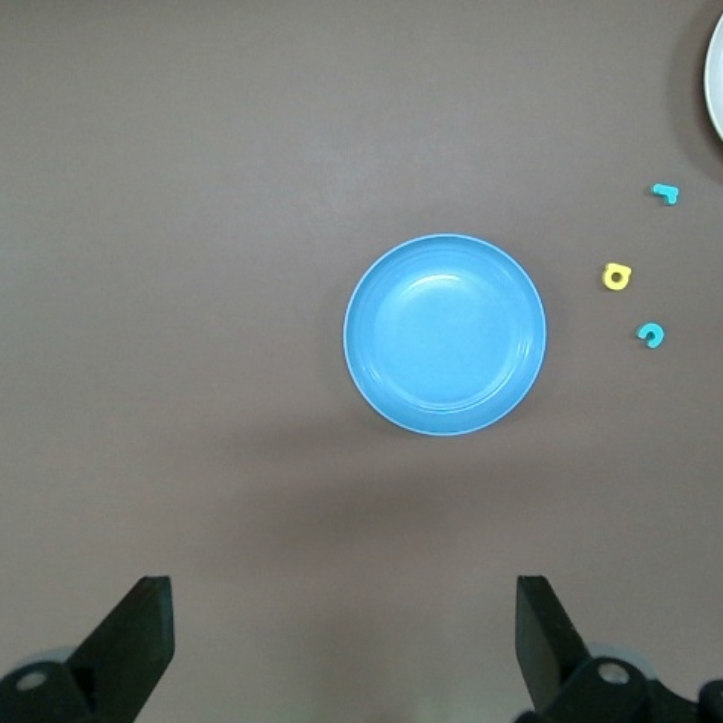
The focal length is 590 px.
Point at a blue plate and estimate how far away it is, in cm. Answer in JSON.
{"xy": [446, 317], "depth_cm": 58.2}
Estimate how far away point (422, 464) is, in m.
0.614
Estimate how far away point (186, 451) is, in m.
0.611
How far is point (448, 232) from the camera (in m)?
0.578
